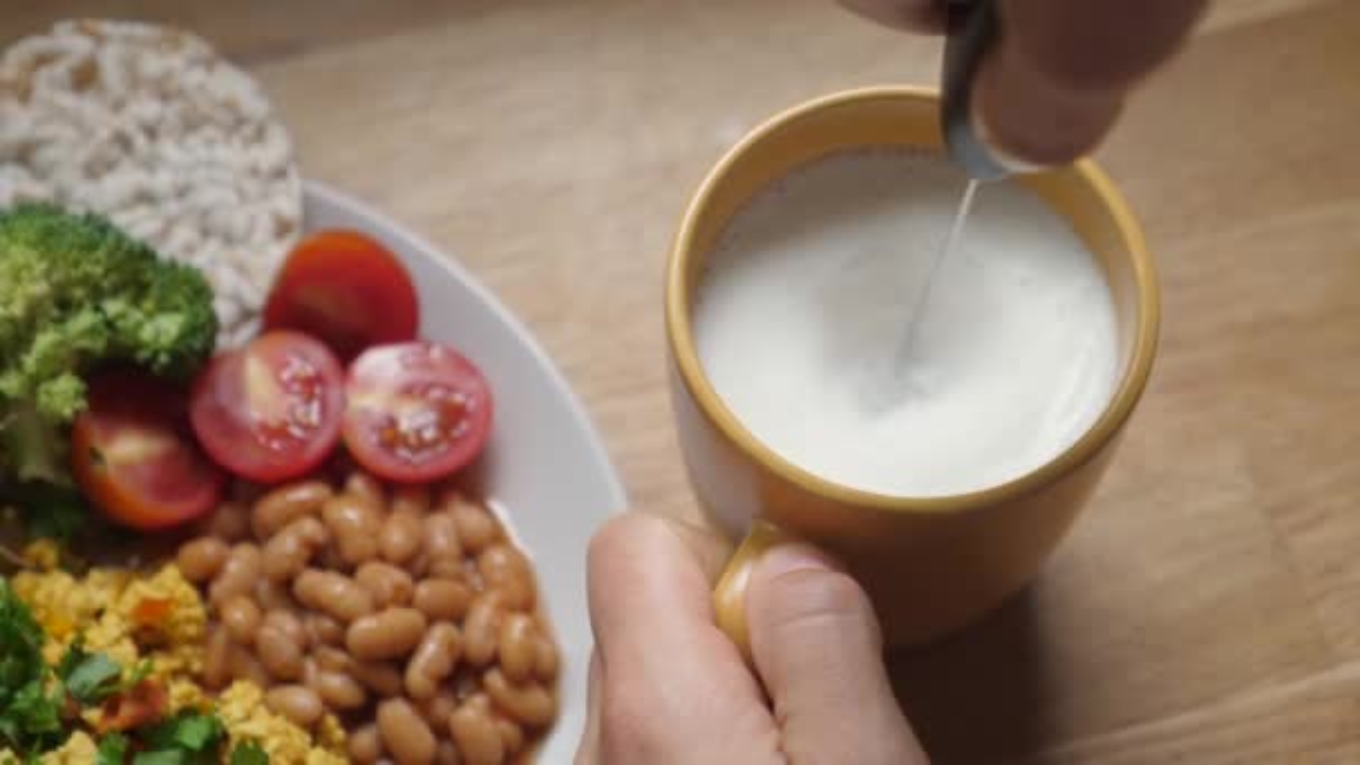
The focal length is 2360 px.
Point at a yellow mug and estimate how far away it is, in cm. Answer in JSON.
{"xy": [869, 526], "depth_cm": 38.9}
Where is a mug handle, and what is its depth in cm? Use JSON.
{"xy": [739, 582], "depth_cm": 39.0}
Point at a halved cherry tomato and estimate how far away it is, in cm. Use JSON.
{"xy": [142, 452], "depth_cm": 48.2}
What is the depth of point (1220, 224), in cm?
51.4
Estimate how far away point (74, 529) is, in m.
0.48
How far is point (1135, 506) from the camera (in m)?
0.49
